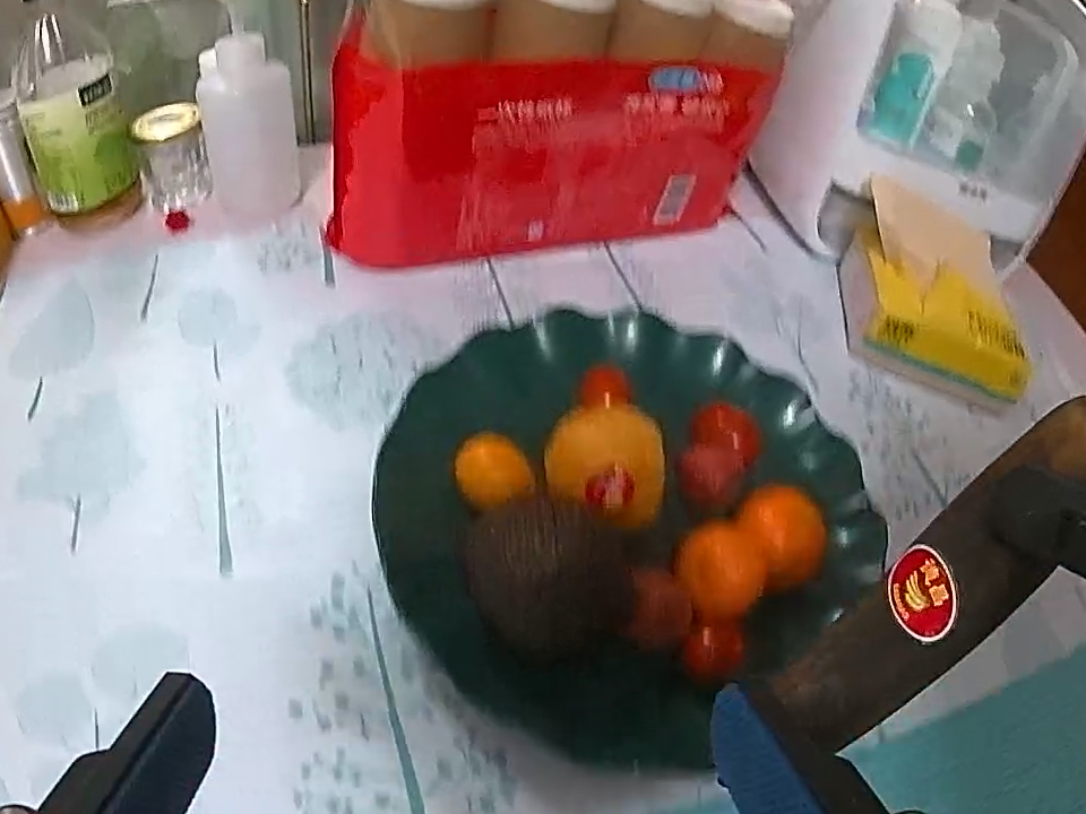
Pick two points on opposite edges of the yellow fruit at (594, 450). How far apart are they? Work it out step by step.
Real size: about 5.1 cm
Edges: (553, 430), (665, 486)
Apparent size = sqrt((665 - 553)^2 + (486 - 430)^2) = 125 px
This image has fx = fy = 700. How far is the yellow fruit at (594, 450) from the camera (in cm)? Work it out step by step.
Distance from the camera = focal length * real size / apparent size = 700 * 5.1 / 125 = 28.6 cm
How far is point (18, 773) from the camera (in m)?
0.23
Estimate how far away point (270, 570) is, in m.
0.29
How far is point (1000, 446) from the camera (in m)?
0.36
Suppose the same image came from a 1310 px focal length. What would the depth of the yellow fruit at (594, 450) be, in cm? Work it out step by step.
Distance from the camera = focal length * real size / apparent size = 1310 * 5.1 / 125 = 53.4 cm
